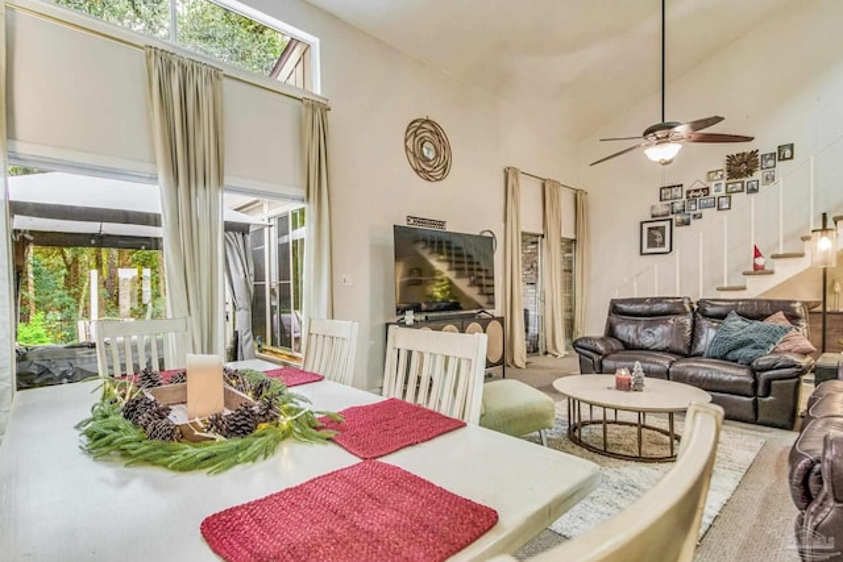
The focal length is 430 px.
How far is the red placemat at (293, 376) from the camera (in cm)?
173.3
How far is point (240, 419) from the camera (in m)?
1.074
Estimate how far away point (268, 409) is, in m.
1.143
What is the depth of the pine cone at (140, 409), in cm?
113.6
